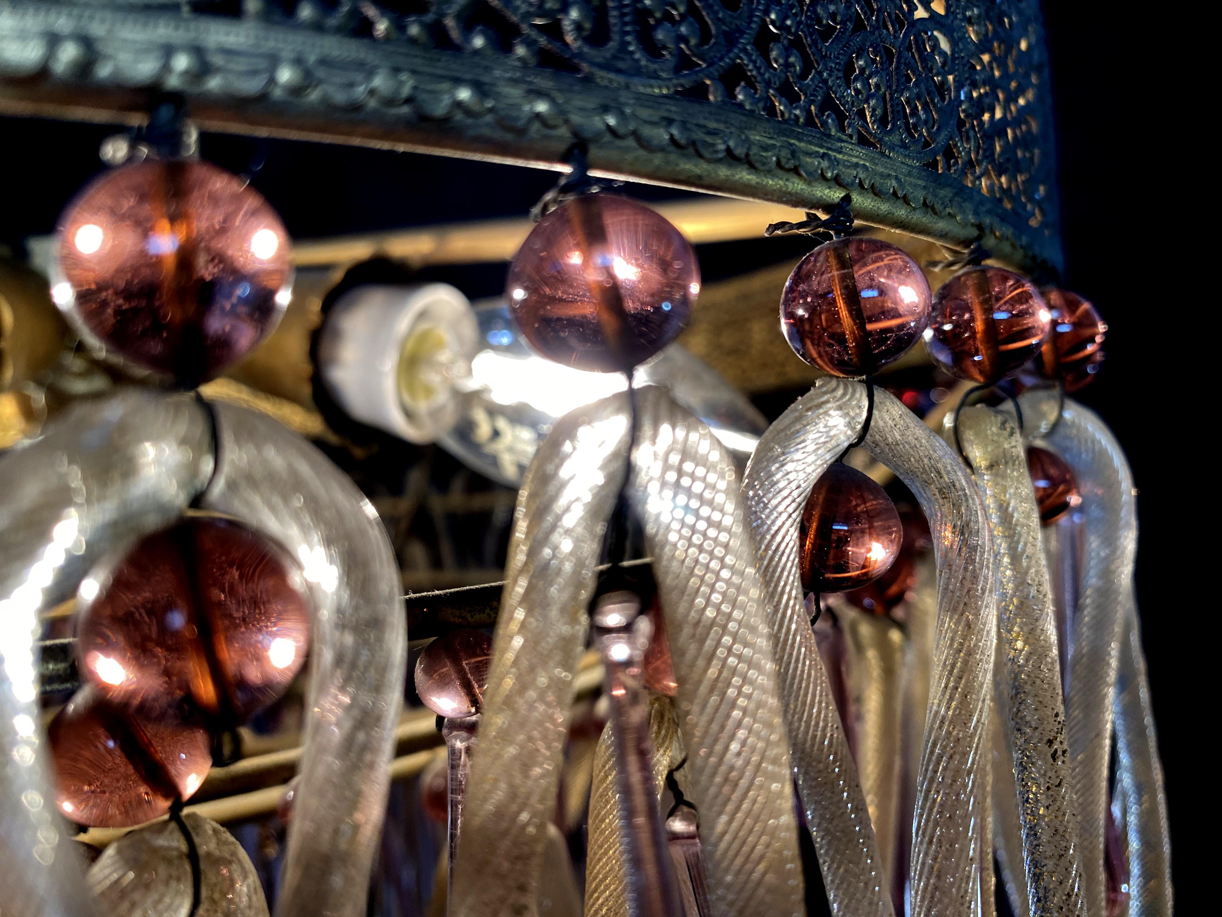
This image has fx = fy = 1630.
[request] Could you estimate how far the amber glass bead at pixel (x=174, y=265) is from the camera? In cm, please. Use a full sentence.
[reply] The range from the camera to the amber glass bead at pixel (x=174, y=265) is 14.8cm.
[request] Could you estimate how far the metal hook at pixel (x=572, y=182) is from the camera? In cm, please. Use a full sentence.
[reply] The range from the camera to the metal hook at pixel (x=572, y=182) is 16.5cm.
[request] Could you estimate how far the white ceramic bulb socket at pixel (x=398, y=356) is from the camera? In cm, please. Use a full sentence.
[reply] The range from the camera to the white ceramic bulb socket at pixel (x=398, y=356) is 30.4cm.
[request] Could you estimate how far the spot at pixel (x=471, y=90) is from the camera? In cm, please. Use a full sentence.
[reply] The range from the camera to the spot at pixel (x=471, y=90) is 15.8cm.
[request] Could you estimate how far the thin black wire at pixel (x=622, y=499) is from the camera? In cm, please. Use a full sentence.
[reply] The range from the camera to the thin black wire at pixel (x=622, y=499) is 16.9cm.
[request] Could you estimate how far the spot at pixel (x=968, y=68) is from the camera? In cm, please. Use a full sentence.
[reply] The range from the camera to the spot at pixel (x=968, y=68) is 21.3cm.
